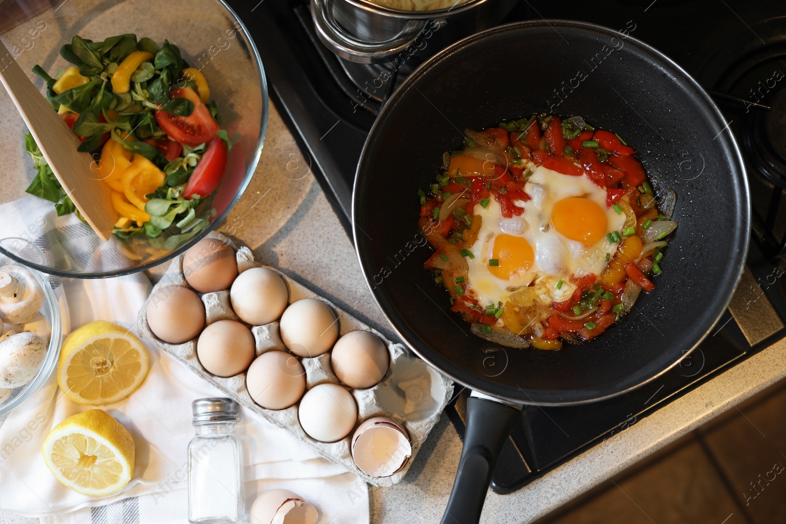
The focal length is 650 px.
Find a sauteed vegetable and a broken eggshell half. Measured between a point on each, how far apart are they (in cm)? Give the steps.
Sauteed vegetable: pixel (543, 230), depth: about 49.4 cm
Broken eggshell half: pixel (381, 447), depth: about 49.9 cm
Difference in the image plane: about 20.6 cm
Depth difference = 49.9 - 49.4 = 0.5 cm
Distance = sqrt(difference in the image plane^2 + depth difference^2) = sqrt(20.6^2 + 0.5^2) = 20.6 cm
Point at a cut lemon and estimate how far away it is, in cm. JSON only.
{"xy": [90, 453], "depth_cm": 51.5}
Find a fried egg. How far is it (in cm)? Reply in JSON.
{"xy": [542, 239], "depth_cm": 49.3}
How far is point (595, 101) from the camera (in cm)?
49.3
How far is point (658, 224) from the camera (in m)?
0.49
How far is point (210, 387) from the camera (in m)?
0.54
